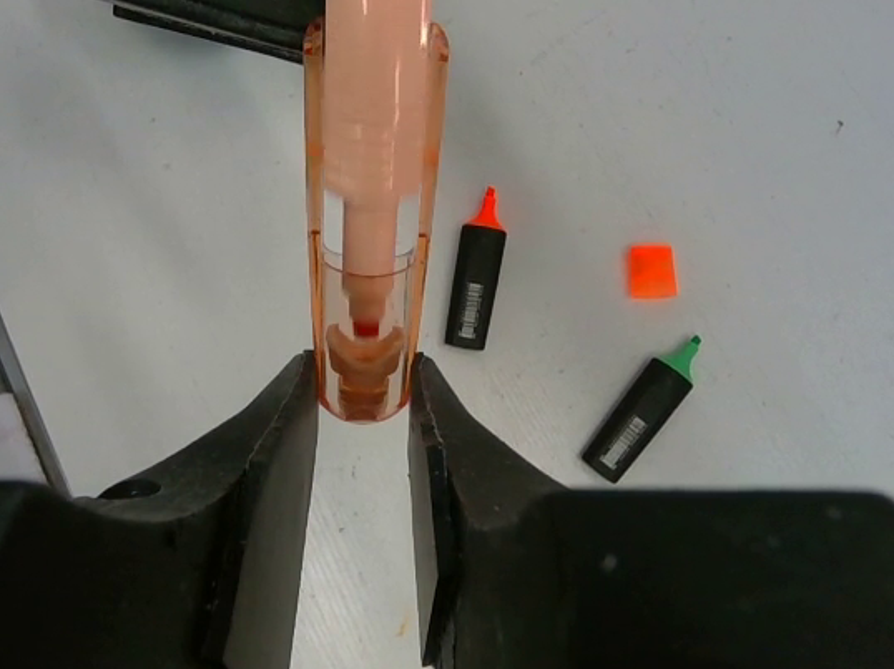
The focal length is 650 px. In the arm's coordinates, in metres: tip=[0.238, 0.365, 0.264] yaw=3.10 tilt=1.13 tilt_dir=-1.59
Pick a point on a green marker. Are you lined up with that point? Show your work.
Green marker: pixel (663, 384)
Going straight down, the gripper lands at: (365, 370)
Gap right in the image ≈ 0.153 m
Gap up in the image ≈ 0.022 m (as if seen from straight overhead; perspective puts the point's pixel below the landing spot)
Image right, in the arm's axes = (cos(yaw), sin(yaw)) = (cos(3.10), sin(3.10)) = (-0.999, 0.042)
Image up, in the arm's axes = (-sin(yaw), cos(yaw)) = (-0.042, -0.999)
Move = gap right × image right + gap up × image up = 0.153 × (-0.999, 0.042) + 0.022 × (-0.042, -0.999) = (-0.154, -0.016) m
Goal = tip + move = (0.238, 0.365) + (-0.154, -0.016) = (0.084, 0.349) m
Length of the move = √((-0.154)² + (-0.016)²) = 0.155 m
Lined up (within 0.02 m)? 0.155 ≥ 0.02, so no
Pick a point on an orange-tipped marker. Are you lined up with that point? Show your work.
Orange-tipped marker: pixel (482, 239)
Going straight down, the gripper lands at: (365, 370)
Gap right in the image ≈ 0.052 m
Gap up in the image ≈ 0.108 m
Image right, in the arm's axes = (cos(yaw), sin(yaw)) = (cos(3.10), sin(3.10)) = (-0.999, 0.042)
Image up, in the arm's axes = (-sin(yaw), cos(yaw)) = (-0.042, -0.999)
Move = gap right × image right + gap up × image up = 0.052 × (-0.999, 0.042) + 0.108 × (-0.042, -0.999) = (-0.056, -0.106) m
Goal = tip + move = (0.238, 0.365) + (-0.056, -0.106) = (0.182, 0.259) m
Length of the move = √((-0.056)² + (-0.106)²) = 0.120 m
Lined up (within 0.02 m)? 0.120 ≥ 0.02, so no
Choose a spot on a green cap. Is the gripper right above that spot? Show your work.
Green cap: pixel (682, 356)
Going straight down, the gripper lands at: (365, 370)
Gap right in the image ≈ 0.166 m
Gap up in the image ≈ 0.040 m
Image right, in the arm's axes = (cos(yaw), sin(yaw)) = (cos(3.10), sin(3.10)) = (-0.999, 0.042)
Image up, in the arm's axes = (-sin(yaw), cos(yaw)) = (-0.042, -0.999)
Move = gap right × image right + gap up × image up = 0.166 × (-0.999, 0.042) + 0.040 × (-0.042, -0.999) = (-0.168, -0.033) m
Goal = tip + move = (0.238, 0.365) + (-0.168, -0.033) = (0.070, 0.332) m
Length of the move = √((-0.168)² + (-0.033)²) = 0.171 m
Lined up (within 0.02 m)? 0.171 ≥ 0.02, so no
